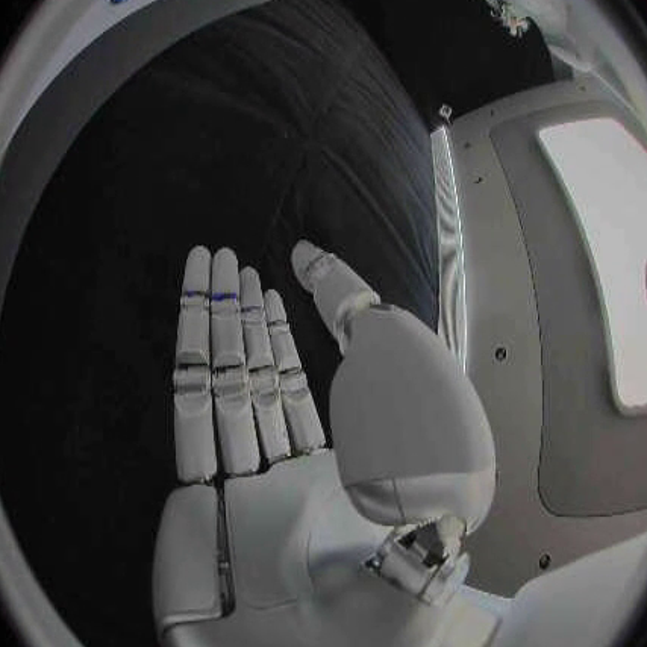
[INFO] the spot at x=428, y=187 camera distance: 146.9 centimeters
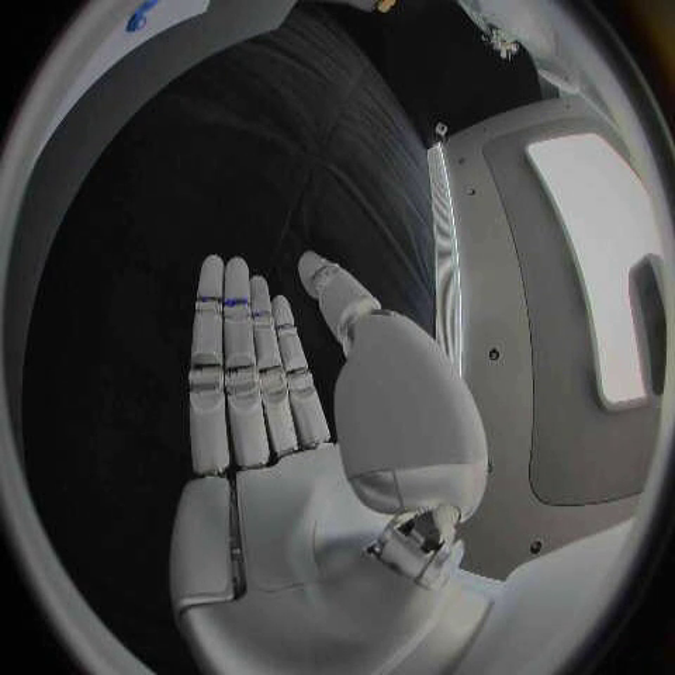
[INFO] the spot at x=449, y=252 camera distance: 138.9 centimeters
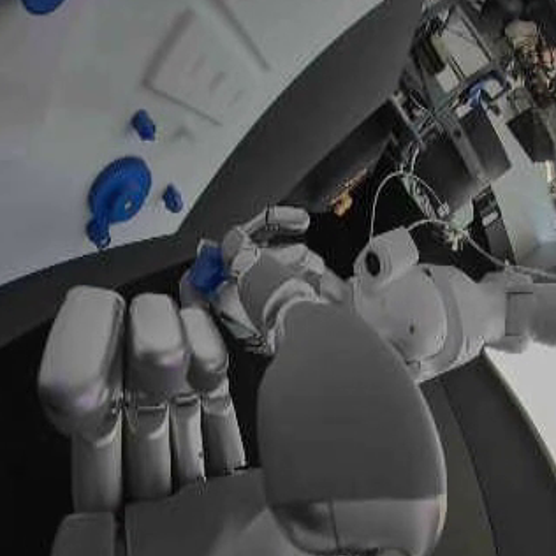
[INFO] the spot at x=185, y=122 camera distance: 19.2 centimeters
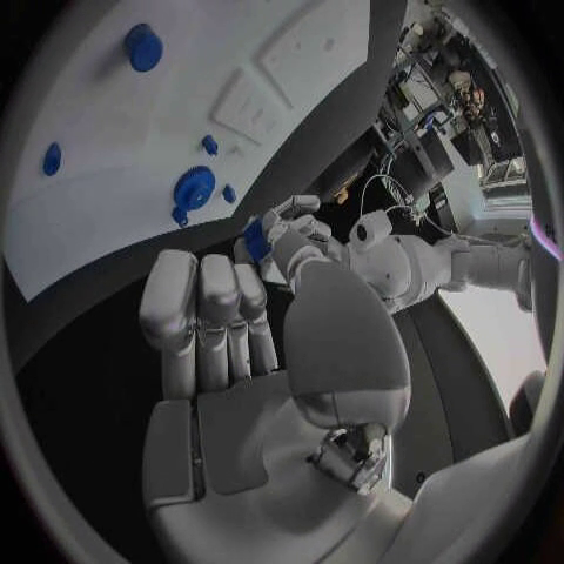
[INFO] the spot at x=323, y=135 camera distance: 32.3 centimeters
